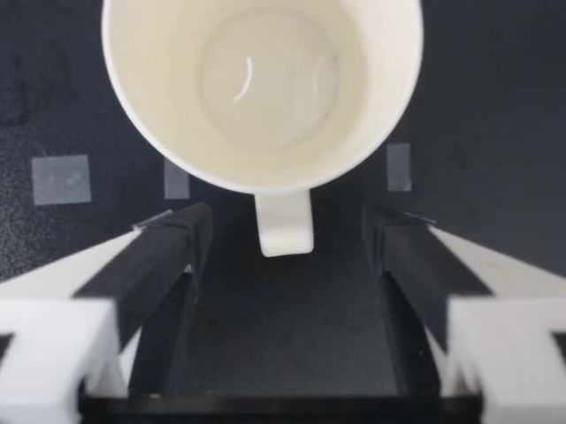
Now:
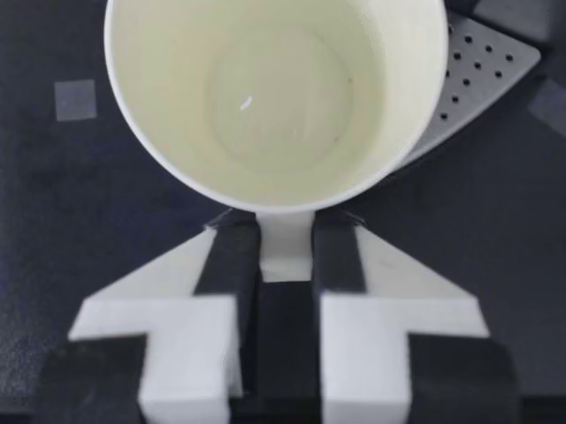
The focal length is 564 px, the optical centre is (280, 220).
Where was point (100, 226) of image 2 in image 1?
out of view
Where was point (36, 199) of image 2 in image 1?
out of view
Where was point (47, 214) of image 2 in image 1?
out of view
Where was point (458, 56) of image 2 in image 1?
out of view
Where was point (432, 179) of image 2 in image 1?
out of view
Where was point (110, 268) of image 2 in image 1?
out of view
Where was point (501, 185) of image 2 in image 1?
out of view
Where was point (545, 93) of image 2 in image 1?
out of view
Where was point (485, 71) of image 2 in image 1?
out of view
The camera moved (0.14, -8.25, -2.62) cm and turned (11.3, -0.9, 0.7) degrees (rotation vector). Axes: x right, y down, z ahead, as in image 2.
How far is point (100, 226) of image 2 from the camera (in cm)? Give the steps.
Match in image 1: out of view, so can't triangulate
Depth by eye ≈ 26.0 cm
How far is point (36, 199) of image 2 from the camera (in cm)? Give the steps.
Match in image 1: out of view, so can't triangulate
Depth by eye ≈ 26.1 cm
